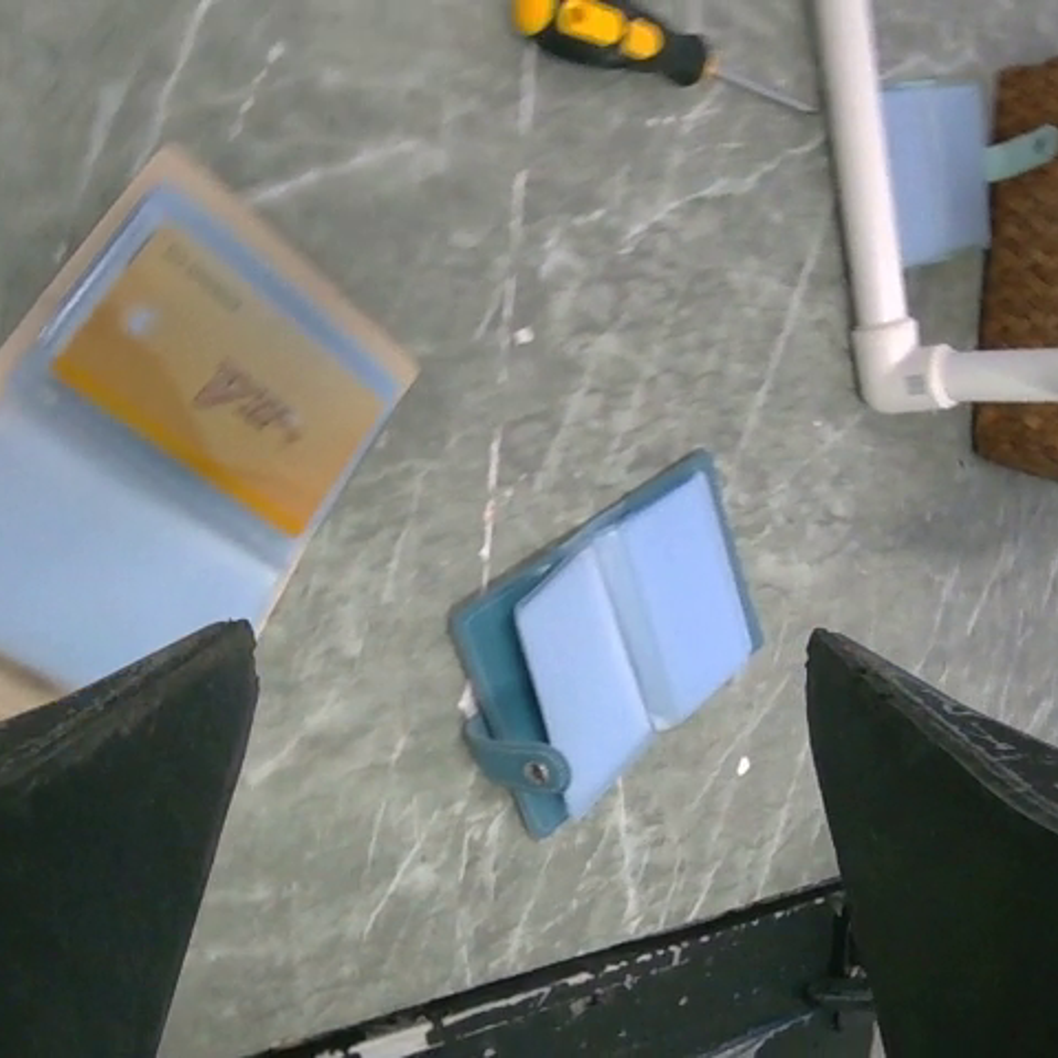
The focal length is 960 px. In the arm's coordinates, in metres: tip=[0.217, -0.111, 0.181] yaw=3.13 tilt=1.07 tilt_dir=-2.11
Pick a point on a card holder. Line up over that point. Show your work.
Card holder: pixel (605, 638)
Going straight down, the gripper lands at: (148, 580)
Gap right in the picture ≈ 0.180 m
Gap up in the picture ≈ -0.031 m
Picture right, in the arm's axes = (cos(yaw), sin(yaw)) = (cos(3.13), sin(3.13)) = (-1.000, 0.012)
Picture up, in the arm's axes = (-sin(yaw), cos(yaw)) = (-0.012, -1.000)
Move = gap right · picture right + gap up · picture up = 0.180 · (-1.000, 0.012) + (-0.031) · (-0.012, -1.000) = (-0.180, 0.033) m
Goal = tip + move = (0.217, -0.111) + (-0.180, 0.033) = (0.037, -0.078) m
Length of the move = √((-0.180)² + 0.033²) = 0.183 m
Lined up before the move (within 0.02 m)? 0.183 ≥ 0.02, so no
